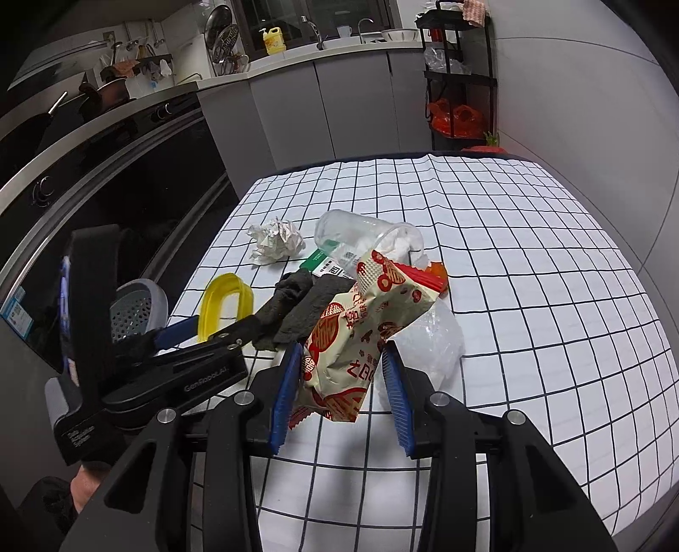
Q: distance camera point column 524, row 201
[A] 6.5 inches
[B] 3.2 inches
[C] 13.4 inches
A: [C]
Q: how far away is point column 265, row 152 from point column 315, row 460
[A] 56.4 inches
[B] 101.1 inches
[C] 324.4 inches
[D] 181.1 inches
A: [A]
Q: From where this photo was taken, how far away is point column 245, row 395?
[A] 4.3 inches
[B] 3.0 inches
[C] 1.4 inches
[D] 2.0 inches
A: [B]
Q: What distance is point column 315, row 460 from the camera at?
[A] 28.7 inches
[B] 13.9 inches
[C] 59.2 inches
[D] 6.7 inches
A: [D]
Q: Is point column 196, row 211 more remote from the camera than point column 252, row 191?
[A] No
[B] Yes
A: [B]
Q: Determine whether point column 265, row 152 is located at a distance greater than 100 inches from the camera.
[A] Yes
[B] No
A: [B]
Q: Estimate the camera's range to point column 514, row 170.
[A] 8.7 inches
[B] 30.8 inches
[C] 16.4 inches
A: [C]
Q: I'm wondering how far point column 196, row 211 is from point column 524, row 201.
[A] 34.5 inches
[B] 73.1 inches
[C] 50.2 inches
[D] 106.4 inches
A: [A]
